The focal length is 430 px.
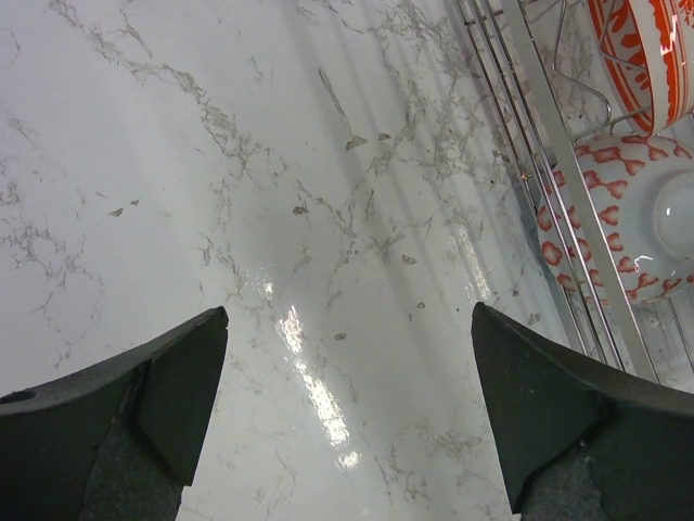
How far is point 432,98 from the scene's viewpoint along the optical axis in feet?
1.00

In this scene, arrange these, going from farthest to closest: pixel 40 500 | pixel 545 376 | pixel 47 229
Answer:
pixel 47 229 → pixel 545 376 → pixel 40 500

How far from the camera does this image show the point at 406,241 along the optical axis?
30.7 centimetres

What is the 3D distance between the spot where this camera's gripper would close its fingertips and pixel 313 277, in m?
0.16

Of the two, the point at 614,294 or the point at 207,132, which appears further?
the point at 207,132

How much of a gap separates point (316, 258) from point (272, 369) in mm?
85

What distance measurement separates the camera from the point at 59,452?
2.56 inches

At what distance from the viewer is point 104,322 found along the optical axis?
29.4 centimetres

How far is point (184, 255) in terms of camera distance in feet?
0.97

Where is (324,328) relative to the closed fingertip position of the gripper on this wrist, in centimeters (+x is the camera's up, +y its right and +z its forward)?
(-2.9, -1.9, 15.6)

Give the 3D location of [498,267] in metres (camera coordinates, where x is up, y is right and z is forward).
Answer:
(-0.004, 0.106, 0.312)

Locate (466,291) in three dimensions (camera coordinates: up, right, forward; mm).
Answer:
(-21, 83, 312)

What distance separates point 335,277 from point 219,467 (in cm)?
16.0

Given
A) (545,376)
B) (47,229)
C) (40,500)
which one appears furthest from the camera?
(47,229)

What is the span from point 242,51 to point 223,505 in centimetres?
32.3

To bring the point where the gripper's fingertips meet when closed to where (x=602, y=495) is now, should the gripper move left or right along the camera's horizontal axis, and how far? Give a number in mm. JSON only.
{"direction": "right", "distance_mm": 45}

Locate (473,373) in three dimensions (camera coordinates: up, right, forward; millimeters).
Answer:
(-83, 89, 314)

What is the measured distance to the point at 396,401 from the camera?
311 millimetres

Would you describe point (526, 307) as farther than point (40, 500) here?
Yes

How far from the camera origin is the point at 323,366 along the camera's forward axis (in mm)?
306

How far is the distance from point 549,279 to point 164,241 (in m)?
0.28

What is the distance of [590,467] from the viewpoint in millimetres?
75

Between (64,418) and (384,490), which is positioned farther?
(384,490)

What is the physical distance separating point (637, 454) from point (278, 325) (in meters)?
0.26

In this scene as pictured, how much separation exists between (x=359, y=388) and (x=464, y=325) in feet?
0.29

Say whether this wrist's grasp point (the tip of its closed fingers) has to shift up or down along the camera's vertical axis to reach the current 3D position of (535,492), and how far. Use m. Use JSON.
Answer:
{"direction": "down", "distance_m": 0.035}

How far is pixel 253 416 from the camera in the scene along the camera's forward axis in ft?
1.00
